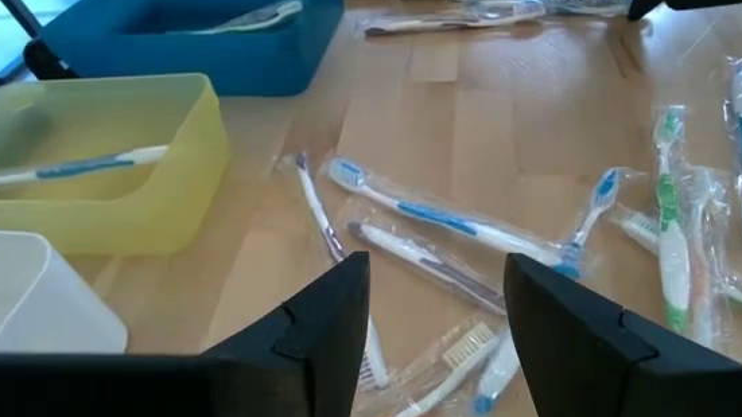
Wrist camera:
Q: Hey, if someone wanted to slide the white plastic bin near (34,311) so it lines up with the gripper, would they push it right or left in the photo?
A: right
Q: Given the location of the white plastic bin near (34,311), what camera-frame translation (left/right, up/down, forward/back) would bring the yellow bin near (127,211) to it?
A: 0.00m to the left; 0.04m down; 0.07m back
